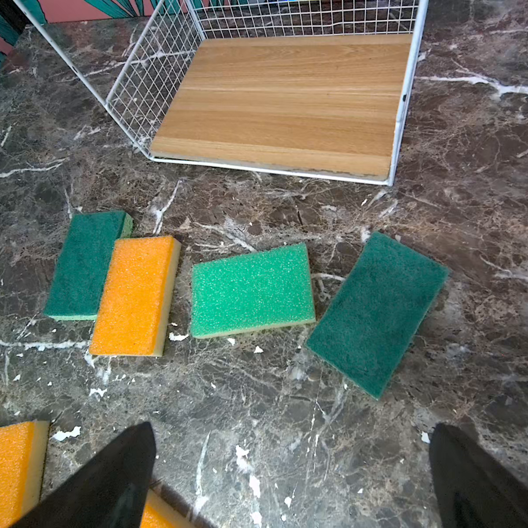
- Counting items across the picture from one side, which side, right or left, should you count from for the orange sponge located at <130, 328> to be counted before the angled green sponge located at <253, 292>?
= left
- Which would a vertical shutter slit moving right-to-left across the frame expose last, the orange sponge located at <130, 328> or the dark green sponge located at <361, 336>?
= the orange sponge
- After mirroring the image left-to-right, would the angled green sponge located at <253, 292> sit to the left or right of the dark green sponge located at <361, 336>?
= right
